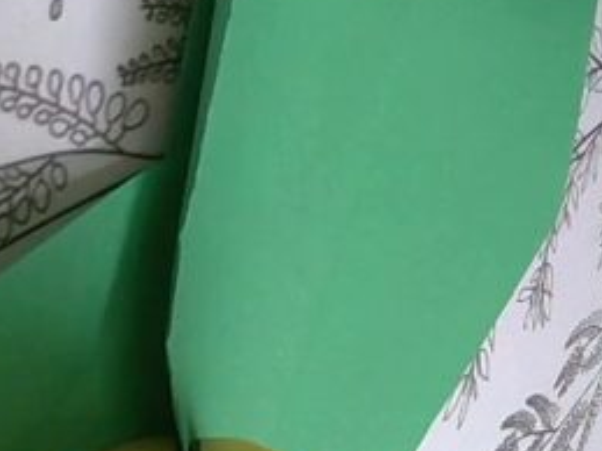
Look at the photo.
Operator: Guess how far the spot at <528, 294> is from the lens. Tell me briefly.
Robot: 16.4 centimetres.
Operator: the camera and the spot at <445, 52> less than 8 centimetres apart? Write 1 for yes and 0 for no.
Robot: 0
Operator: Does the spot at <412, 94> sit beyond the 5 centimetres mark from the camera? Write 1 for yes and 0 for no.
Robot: 1
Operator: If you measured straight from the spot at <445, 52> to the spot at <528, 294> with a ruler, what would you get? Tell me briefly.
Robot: About 5.9 centimetres apart.
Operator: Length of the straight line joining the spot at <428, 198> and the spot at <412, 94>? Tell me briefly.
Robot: Looks like 1.6 centimetres.
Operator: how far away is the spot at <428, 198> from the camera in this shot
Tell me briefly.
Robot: Estimated at 12.5 centimetres.
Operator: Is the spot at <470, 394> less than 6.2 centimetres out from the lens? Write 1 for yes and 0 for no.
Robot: 0
